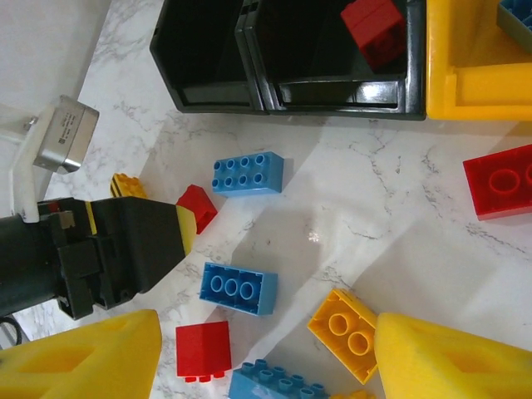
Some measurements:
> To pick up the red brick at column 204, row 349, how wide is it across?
4.4 cm
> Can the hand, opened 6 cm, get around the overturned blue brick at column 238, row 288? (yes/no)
yes
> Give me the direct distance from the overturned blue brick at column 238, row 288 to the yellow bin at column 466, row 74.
20.4 cm
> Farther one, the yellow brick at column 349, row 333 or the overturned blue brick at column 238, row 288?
the overturned blue brick
